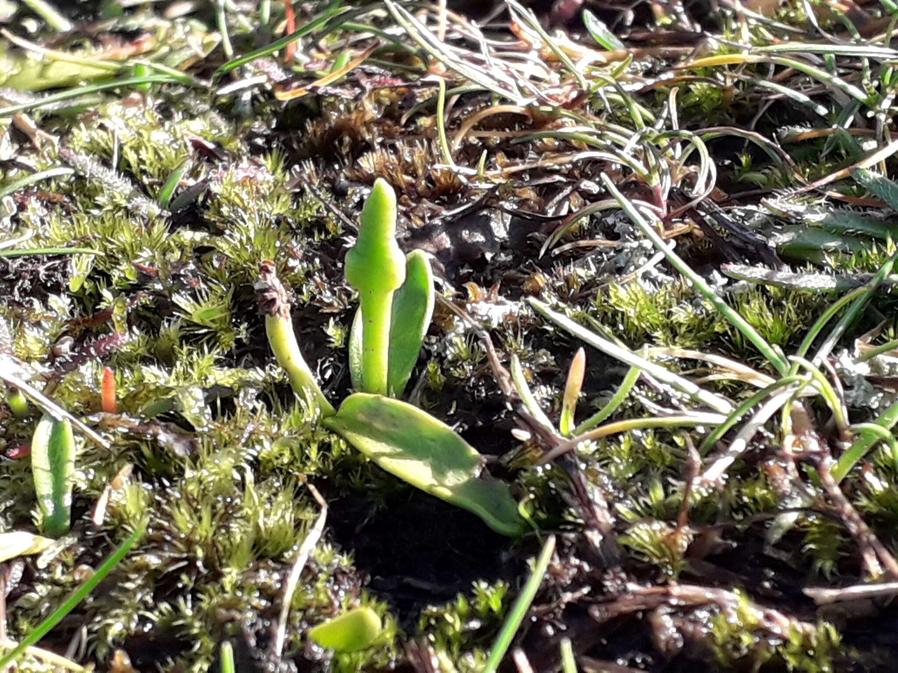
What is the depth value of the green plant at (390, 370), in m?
~0.104 m

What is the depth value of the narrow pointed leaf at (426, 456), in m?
~0.096 m

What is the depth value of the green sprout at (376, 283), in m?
~0.098 m

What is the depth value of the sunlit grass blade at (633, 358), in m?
~0.091 m

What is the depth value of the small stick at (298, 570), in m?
~0.090 m

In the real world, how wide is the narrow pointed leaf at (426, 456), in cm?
~0.6 cm

